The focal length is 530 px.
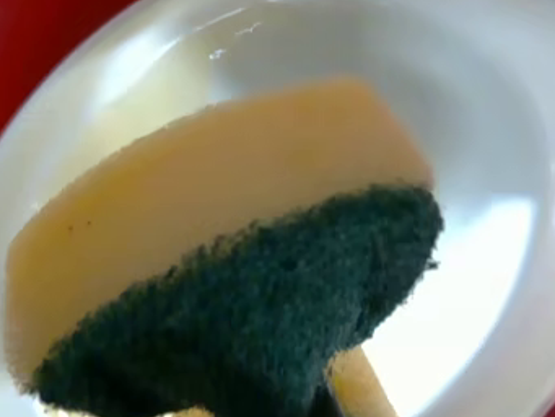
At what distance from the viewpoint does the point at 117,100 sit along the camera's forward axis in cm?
11.5

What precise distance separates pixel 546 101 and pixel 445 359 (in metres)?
0.09

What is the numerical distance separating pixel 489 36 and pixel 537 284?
0.09m

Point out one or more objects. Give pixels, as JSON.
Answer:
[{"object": "sponge", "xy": [253, 263]}]

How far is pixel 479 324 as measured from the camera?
187mm

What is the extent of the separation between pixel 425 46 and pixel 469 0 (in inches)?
0.62

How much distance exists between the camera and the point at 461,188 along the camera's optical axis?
0.16 metres

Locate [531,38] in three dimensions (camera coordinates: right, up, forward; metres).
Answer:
(0.071, 0.047, 0.145)

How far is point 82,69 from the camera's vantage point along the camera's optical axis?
0.11m

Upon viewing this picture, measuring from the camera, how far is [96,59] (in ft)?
0.36

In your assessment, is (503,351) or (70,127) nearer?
(70,127)

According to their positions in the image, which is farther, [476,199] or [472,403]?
[472,403]

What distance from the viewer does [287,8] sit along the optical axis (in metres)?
0.12

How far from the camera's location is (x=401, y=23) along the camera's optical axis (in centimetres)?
13.0

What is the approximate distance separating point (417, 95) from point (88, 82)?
83 millimetres

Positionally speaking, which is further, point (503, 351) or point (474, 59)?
point (503, 351)

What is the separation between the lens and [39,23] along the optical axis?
0.10 metres

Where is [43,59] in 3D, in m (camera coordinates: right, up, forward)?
(-0.048, 0.030, 0.107)
